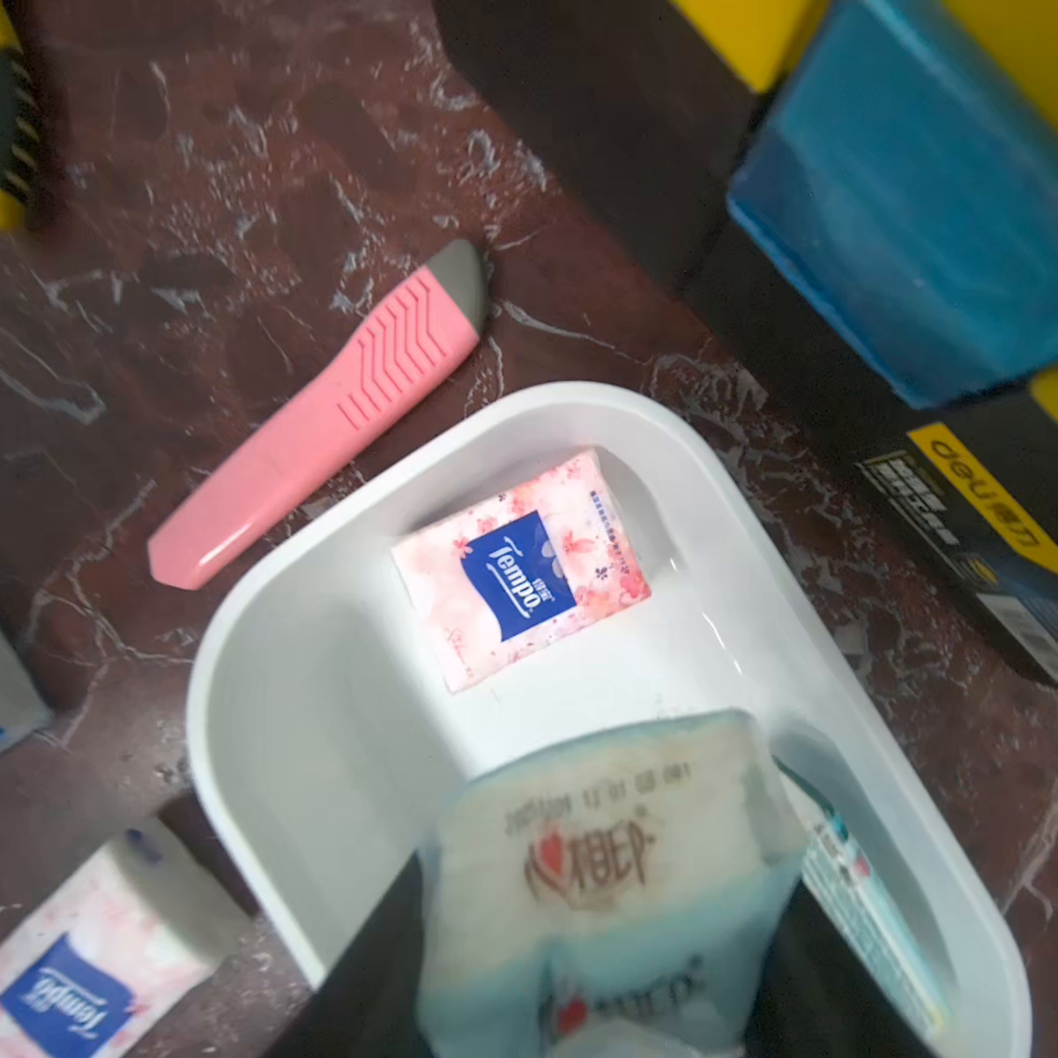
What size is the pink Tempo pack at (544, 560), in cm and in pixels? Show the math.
Real size: about 7.2 cm
Edge pixels: (421, 620), (621, 523)
Apparent size = sqrt((621 - 421)^2 + (620 - 523)^2) = 222 px
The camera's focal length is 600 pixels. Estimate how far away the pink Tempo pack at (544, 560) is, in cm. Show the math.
Distance from the camera = focal length * real size / apparent size = 600 * 7.2 / 222 = 19.5 cm
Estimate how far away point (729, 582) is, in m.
0.20
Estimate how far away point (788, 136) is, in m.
0.11
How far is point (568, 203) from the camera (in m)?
0.24
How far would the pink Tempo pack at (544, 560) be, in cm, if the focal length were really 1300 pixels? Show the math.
Distance from the camera = focal length * real size / apparent size = 1300 * 7.2 / 222 = 42.2 cm
